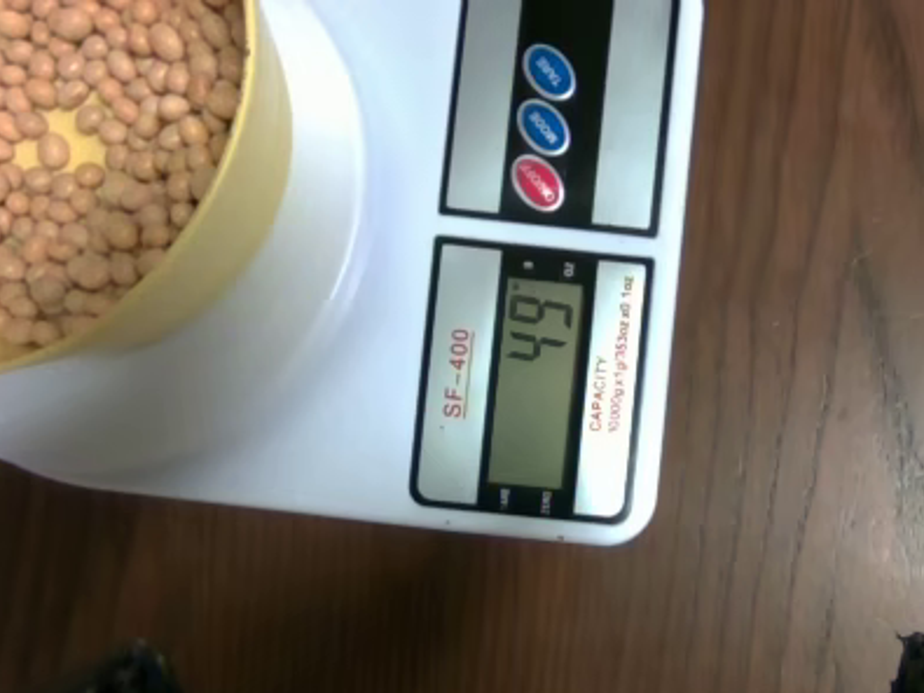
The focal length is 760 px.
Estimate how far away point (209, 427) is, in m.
0.192
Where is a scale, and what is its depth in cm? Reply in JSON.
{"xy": [412, 385], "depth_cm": 19.5}
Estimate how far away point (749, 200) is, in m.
0.208
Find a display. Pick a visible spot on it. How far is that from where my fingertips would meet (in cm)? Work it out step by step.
Where the fingertips would meet: pixel (533, 691), depth ≈ 9.5 cm
Display: pixel (543, 303), depth ≈ 19.7 cm
Ahead = object depth − fingertip depth = 19.7 − 9.5 = 10.2 cm
Right of the fingertips ≈ 0.2 cm
Down from the fingertips ≈ -6.5 cm
Total distance = √(ahead² + right² + down²) = √(10.2² + 0.2² + (-6.5)²) = 12.1 cm
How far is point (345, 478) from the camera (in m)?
0.194
